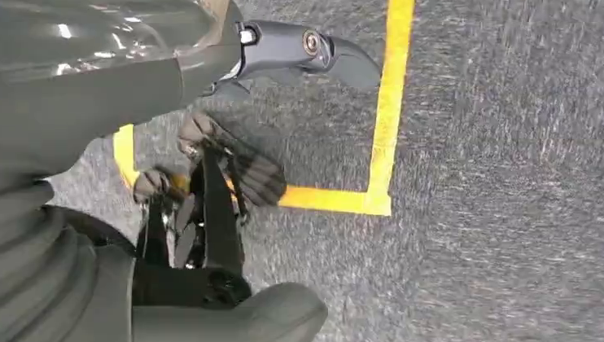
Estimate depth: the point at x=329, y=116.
0.535 m
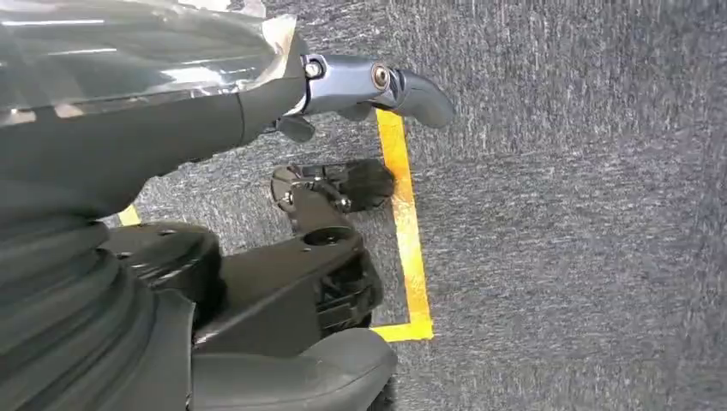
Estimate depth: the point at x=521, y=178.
0.560 m
